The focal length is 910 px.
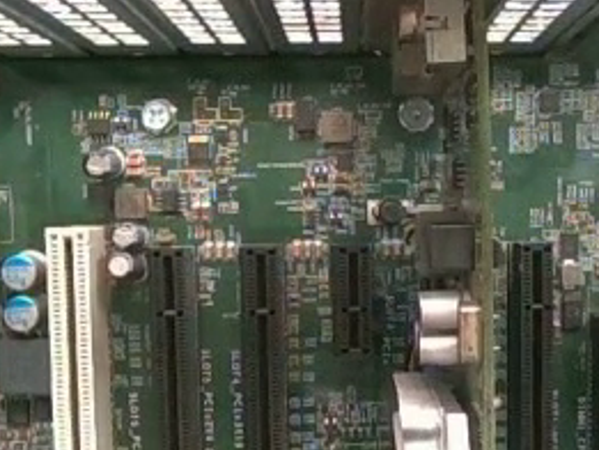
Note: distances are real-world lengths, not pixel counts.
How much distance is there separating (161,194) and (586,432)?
114mm

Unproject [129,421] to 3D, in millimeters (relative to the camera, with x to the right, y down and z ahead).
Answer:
(-39, 46, 213)

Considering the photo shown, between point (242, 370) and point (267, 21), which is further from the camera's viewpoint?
point (242, 370)

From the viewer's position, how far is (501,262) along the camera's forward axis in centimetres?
20.6

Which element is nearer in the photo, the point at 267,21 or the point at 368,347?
the point at 267,21

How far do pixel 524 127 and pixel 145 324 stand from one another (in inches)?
3.89

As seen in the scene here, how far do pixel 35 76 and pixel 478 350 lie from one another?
0.123m

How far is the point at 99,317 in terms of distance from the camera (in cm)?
20.8

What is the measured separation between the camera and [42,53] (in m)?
0.208

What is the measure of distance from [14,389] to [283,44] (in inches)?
3.87

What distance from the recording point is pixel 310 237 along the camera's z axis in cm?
21.1

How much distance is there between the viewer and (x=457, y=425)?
14.3 cm

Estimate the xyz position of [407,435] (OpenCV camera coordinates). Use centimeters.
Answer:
(1.7, 3.4, 14.4)

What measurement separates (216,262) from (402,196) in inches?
1.80

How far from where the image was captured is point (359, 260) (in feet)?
0.679

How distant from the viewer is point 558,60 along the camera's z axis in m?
0.207

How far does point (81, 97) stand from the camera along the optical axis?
21.4 cm

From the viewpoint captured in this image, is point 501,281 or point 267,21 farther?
point 501,281

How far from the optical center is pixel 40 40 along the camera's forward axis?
0.636 feet

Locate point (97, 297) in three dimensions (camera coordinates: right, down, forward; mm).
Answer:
(-44, 16, 206)

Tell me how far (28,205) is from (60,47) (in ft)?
0.124
